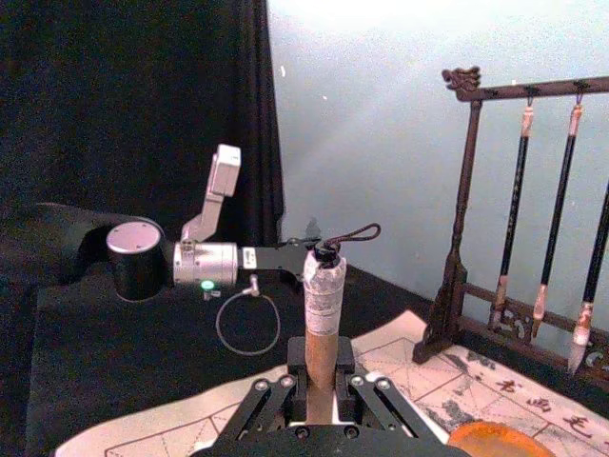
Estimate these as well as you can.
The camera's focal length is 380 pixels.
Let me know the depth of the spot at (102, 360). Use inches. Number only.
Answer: 19.2
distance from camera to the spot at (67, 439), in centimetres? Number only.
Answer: 35.7
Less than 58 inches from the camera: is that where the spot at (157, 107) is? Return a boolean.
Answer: true
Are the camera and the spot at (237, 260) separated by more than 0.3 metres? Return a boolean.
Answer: true
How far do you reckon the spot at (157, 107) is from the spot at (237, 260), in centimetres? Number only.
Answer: 64.0
